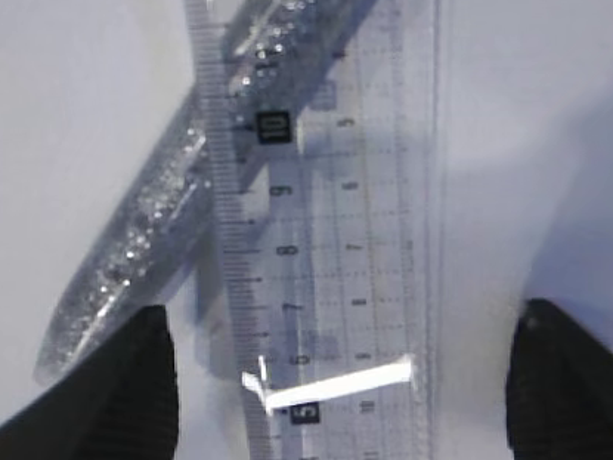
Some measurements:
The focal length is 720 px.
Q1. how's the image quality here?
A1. it's pretty soft and blurry, with a bright glare spot near the bottom.

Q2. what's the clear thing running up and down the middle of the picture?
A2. a transparent plastic ruler

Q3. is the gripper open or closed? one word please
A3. open

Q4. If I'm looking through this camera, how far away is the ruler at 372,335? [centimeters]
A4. 12

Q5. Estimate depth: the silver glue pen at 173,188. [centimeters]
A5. 12

